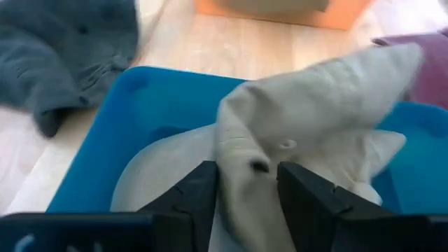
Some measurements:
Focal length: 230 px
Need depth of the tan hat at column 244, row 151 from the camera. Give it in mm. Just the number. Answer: 98
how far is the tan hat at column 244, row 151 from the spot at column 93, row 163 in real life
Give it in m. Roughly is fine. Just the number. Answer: 0.10
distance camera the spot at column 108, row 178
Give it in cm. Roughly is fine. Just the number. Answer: 16
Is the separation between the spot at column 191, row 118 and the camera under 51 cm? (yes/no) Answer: Yes.
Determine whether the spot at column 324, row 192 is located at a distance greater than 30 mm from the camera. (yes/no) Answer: Yes.
